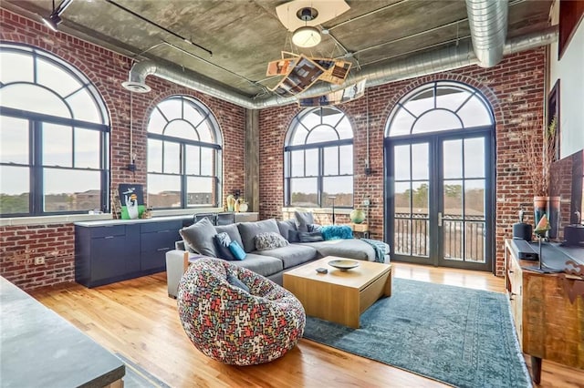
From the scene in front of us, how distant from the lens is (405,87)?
5445 mm

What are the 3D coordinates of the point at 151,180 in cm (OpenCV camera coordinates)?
(-259, -24, 550)

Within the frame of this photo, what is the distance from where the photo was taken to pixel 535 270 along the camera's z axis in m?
2.07

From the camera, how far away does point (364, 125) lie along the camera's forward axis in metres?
5.89

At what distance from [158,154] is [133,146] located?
0.55m

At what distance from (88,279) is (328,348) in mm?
3381

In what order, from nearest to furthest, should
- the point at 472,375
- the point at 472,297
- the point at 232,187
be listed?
the point at 472,375 < the point at 472,297 < the point at 232,187

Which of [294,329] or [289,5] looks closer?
[294,329]

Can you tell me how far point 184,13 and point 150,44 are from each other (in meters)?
1.22

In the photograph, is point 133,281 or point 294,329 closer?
point 294,329

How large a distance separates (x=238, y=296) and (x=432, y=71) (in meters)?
4.21

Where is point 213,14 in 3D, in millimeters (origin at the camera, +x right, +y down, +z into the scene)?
(-989, -2259, 3752)

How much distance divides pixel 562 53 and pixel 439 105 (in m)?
2.09

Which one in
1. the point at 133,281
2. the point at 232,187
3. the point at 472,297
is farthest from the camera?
the point at 232,187

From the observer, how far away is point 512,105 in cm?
458

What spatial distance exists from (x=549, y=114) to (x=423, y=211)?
7.35 feet

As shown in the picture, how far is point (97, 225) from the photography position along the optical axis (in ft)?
13.4

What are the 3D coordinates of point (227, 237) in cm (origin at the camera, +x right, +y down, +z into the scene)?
(-83, 56, 387)

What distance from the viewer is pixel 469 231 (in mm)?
5047

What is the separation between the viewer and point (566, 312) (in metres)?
1.96

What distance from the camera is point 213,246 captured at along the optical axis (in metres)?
3.68

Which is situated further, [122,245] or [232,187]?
[232,187]

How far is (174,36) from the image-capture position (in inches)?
172
